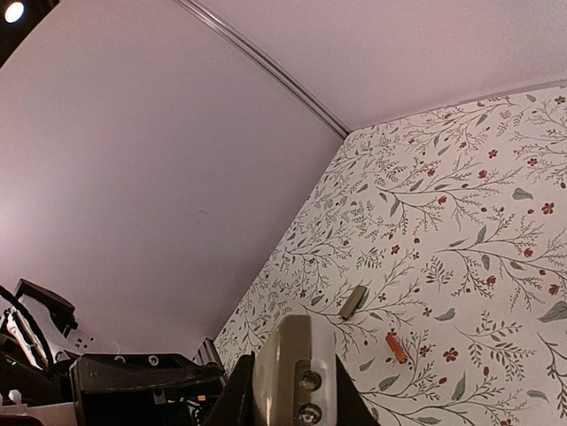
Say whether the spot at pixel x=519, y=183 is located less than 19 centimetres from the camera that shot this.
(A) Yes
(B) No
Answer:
B
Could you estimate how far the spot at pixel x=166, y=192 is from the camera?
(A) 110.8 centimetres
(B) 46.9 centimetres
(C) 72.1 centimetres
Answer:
C
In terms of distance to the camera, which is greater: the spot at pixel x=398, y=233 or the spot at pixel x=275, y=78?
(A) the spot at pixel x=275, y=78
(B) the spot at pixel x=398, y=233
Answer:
A
